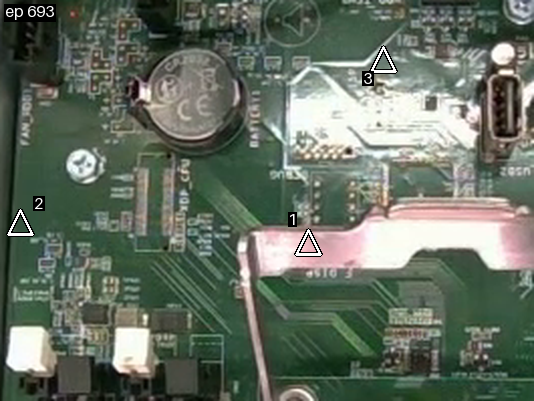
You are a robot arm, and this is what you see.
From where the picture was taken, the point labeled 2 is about 18 centimeters away.
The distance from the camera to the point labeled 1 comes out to 12 centimeters.
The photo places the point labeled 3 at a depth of 18 centimeters.
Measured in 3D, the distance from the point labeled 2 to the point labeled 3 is 9 centimeters.
